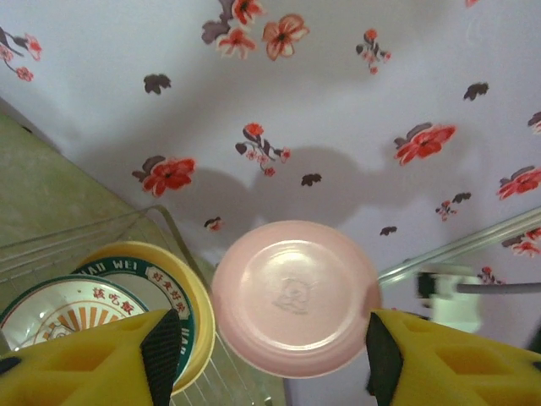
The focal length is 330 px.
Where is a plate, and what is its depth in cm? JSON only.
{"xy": [296, 288], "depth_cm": 40.8}
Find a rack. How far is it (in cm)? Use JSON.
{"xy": [32, 261], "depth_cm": 43.7}
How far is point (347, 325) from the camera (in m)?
0.410
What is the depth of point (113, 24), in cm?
44.5
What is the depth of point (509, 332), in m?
0.715
